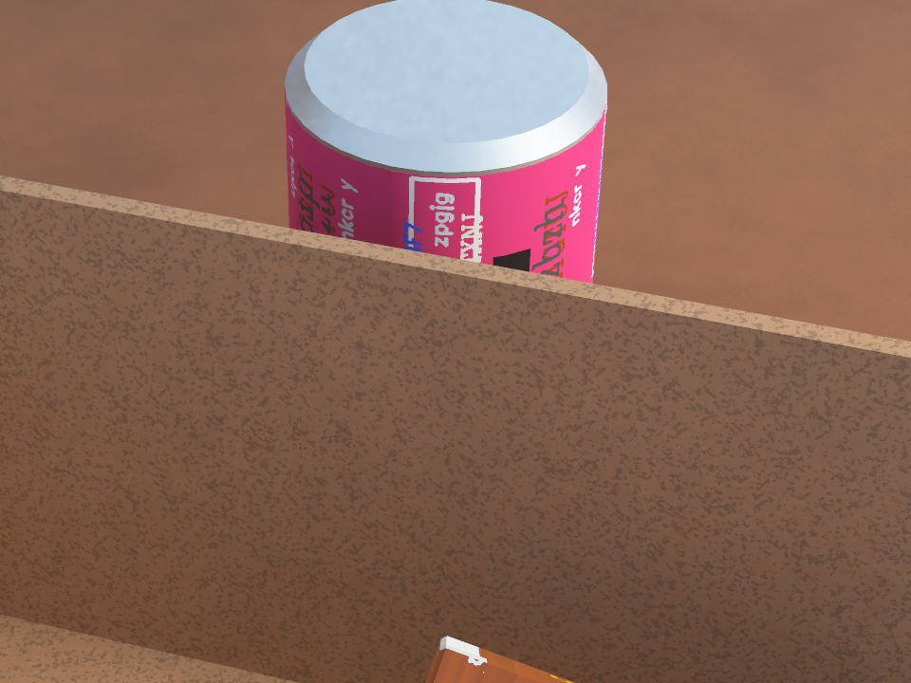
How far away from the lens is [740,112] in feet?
2.076

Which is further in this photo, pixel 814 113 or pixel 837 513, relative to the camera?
pixel 814 113

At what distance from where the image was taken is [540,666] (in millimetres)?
416

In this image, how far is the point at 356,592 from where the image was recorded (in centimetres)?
41.7

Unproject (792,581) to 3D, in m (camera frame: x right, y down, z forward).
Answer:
(0.064, 0.045, 0.383)

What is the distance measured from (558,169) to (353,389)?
6.0cm

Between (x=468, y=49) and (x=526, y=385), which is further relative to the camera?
(x=468, y=49)

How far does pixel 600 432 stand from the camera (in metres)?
0.374

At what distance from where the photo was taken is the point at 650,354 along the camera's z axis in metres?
0.360

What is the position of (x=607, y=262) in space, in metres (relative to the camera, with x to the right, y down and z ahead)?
(0.043, -0.022, 0.569)

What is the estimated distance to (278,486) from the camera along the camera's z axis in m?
0.405

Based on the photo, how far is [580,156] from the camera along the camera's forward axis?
40.4 centimetres

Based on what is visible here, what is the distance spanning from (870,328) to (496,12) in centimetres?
16.9

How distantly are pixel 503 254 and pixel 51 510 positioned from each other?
111 millimetres

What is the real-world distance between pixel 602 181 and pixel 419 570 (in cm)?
22.0

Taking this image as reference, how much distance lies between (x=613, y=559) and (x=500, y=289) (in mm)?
64

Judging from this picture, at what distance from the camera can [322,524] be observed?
16.06 inches

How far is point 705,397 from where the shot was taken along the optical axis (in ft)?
1.188

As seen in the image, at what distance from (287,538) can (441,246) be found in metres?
0.068

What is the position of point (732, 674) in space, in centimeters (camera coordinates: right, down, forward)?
(5.5, 6.6, 40.2)

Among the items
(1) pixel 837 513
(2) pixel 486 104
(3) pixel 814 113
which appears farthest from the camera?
(3) pixel 814 113

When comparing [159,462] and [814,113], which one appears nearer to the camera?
[159,462]

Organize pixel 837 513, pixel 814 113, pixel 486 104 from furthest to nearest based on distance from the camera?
pixel 814 113 → pixel 486 104 → pixel 837 513
